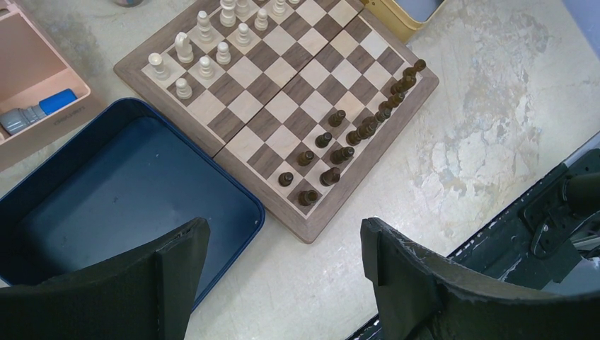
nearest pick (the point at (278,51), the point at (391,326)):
The point at (391,326).
